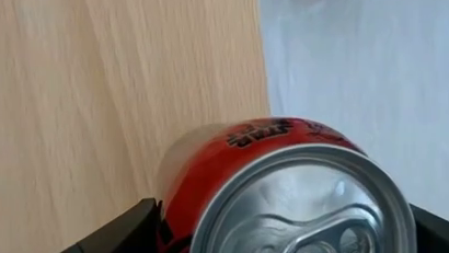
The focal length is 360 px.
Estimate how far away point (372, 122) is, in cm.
37.4
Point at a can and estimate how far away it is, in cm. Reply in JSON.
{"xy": [288, 229], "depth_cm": 8.2}
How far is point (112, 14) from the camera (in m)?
0.19
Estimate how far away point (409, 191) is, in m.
0.39
